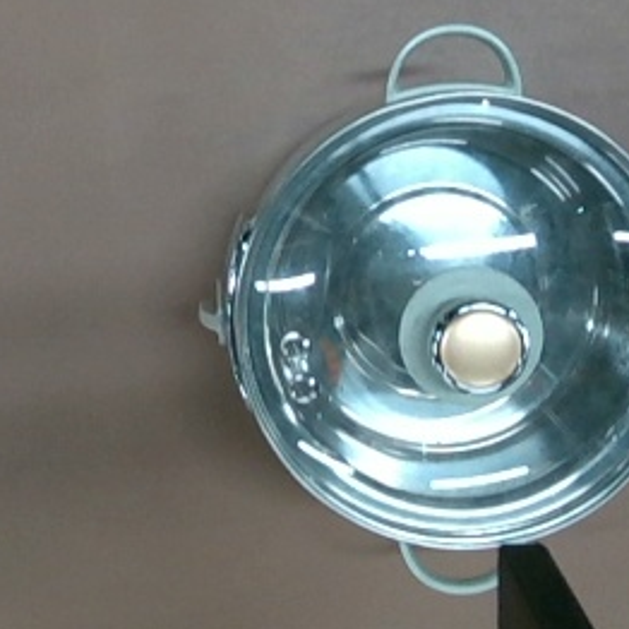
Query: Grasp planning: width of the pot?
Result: Around 24.8 centimetres.
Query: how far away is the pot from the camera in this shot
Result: Around 43.6 centimetres.
